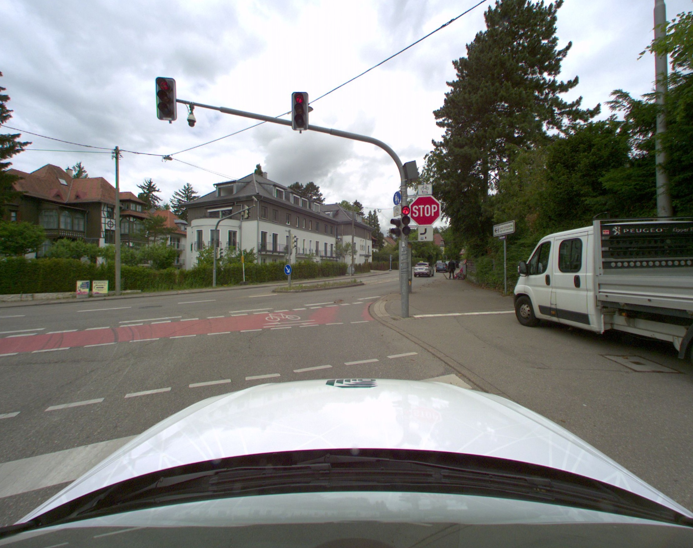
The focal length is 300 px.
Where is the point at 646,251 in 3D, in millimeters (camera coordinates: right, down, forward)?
(5122, -391, 5200)

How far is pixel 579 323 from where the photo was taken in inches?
221

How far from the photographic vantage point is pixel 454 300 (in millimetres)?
12061

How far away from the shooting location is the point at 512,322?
7.76 metres

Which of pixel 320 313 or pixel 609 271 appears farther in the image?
pixel 320 313

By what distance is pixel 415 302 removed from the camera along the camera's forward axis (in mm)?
12057

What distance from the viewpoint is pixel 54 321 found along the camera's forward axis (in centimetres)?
927

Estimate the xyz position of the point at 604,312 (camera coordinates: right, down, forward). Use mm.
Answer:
(4430, 651, 5273)

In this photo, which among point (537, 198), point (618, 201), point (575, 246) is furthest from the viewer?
point (537, 198)

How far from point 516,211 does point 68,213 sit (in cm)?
5181

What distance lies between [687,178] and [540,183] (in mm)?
5521

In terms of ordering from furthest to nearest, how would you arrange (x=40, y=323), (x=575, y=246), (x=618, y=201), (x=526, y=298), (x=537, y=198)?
1. (x=537, y=198)
2. (x=40, y=323)
3. (x=618, y=201)
4. (x=526, y=298)
5. (x=575, y=246)

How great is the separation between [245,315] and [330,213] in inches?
2126

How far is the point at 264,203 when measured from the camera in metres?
36.7

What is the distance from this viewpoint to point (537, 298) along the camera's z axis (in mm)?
6846

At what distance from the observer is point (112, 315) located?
1012 cm

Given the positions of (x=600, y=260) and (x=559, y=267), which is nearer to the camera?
(x=600, y=260)

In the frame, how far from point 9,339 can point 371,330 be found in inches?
318

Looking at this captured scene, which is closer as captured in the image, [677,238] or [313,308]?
[677,238]

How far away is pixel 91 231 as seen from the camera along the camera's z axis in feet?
136

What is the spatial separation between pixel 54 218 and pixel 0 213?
11072 millimetres

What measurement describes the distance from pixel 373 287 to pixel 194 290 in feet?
46.3

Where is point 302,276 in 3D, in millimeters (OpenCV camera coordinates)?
(-4865, 193, 33124)
